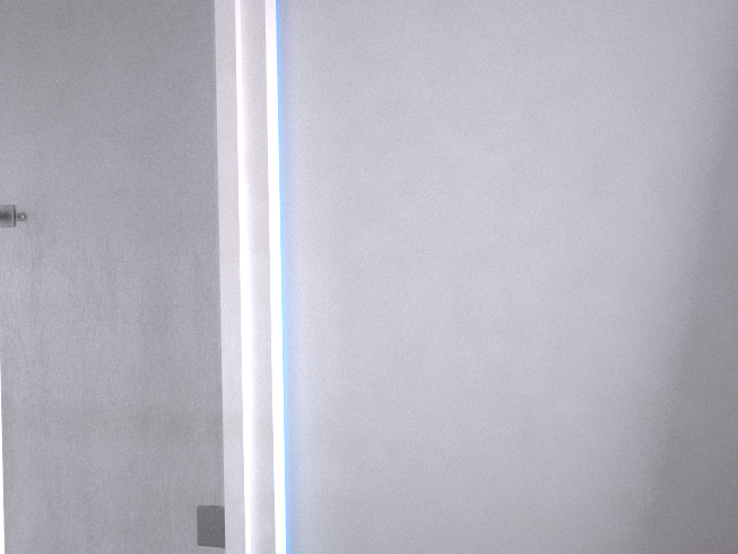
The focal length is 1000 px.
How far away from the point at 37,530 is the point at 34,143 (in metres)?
1.06

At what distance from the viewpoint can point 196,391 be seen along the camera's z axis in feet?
8.39

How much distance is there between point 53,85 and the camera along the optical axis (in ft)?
8.82

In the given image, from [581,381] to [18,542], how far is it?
63.2 inches

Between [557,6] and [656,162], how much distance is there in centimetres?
42

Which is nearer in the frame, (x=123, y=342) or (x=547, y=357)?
(x=547, y=357)

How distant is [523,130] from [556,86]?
0.12m

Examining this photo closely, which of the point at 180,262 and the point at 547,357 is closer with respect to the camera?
the point at 547,357

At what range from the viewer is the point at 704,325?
7.13 feet

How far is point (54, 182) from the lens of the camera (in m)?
2.69

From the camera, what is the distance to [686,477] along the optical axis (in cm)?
219

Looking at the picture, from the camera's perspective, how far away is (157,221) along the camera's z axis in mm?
2589

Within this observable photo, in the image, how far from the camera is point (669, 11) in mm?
2194

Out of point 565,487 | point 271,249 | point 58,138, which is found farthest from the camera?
point 58,138

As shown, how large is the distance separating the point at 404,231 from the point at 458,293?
0.67 feet

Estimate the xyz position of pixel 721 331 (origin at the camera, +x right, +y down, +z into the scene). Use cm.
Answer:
(76, 12, 216)

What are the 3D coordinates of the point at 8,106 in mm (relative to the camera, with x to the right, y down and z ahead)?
(-991, -467, 2740)

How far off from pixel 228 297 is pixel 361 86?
62cm

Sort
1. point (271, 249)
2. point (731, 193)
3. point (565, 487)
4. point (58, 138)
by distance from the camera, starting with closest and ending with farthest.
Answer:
point (731, 193), point (565, 487), point (271, 249), point (58, 138)

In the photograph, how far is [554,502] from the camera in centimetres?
231

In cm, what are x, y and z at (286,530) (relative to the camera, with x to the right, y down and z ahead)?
(-21, 65, 258)

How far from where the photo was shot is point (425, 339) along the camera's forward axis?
243 cm

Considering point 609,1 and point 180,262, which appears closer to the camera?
point 609,1
